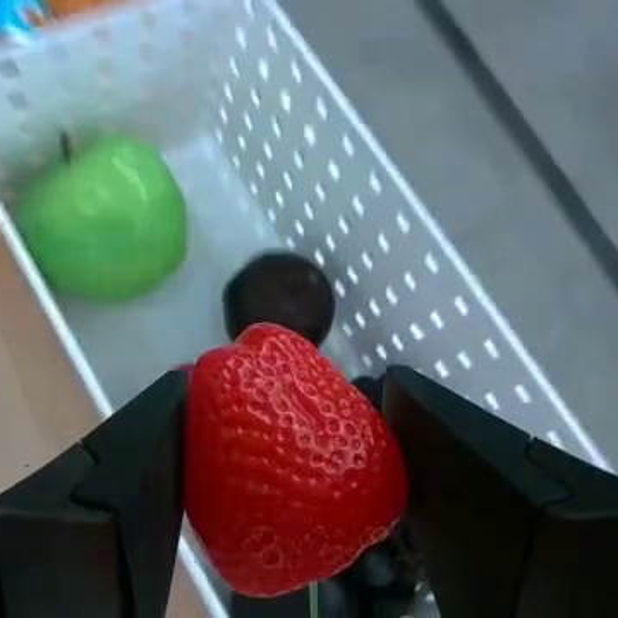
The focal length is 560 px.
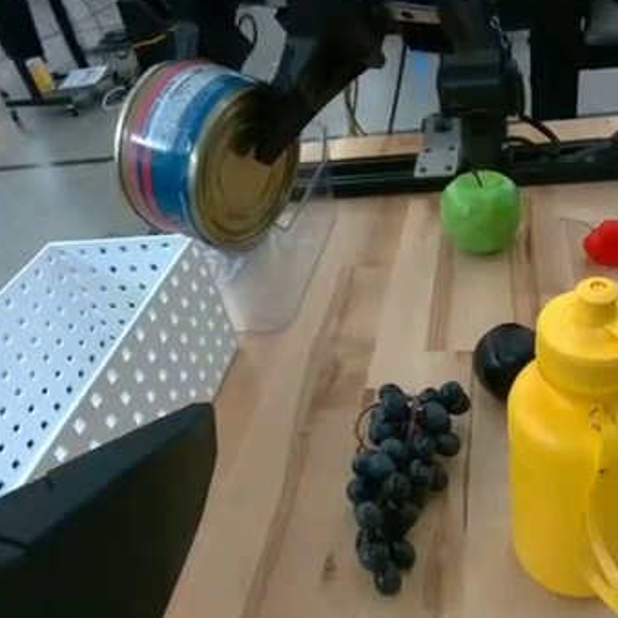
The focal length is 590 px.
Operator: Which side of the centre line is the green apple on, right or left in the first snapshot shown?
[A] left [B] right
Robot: A
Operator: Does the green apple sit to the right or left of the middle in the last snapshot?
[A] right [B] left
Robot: A
